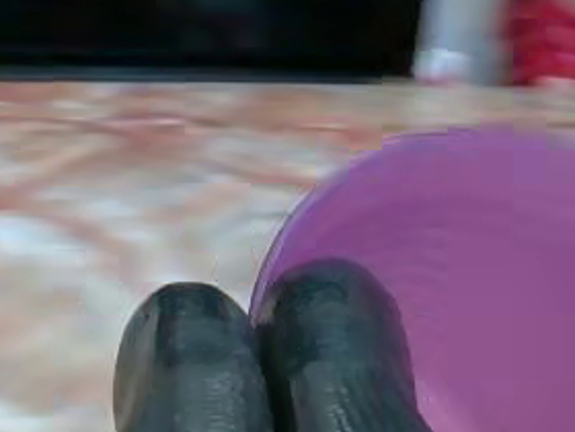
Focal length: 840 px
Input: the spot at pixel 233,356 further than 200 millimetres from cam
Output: no
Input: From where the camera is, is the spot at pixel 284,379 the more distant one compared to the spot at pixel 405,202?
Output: no
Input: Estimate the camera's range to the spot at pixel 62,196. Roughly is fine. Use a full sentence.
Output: The spot at pixel 62,196 sits 540 millimetres from the camera.
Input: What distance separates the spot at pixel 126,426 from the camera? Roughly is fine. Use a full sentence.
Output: The estimated depth of the spot at pixel 126,426 from the camera is 74 millimetres.
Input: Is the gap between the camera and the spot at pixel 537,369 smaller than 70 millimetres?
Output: no
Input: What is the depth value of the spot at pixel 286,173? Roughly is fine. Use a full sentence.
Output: The distance from the camera to the spot at pixel 286,173 is 614 millimetres.
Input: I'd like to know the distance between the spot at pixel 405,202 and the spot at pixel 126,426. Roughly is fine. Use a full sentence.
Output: distance from the spot at pixel 405,202 to the spot at pixel 126,426 is roughly 75 millimetres
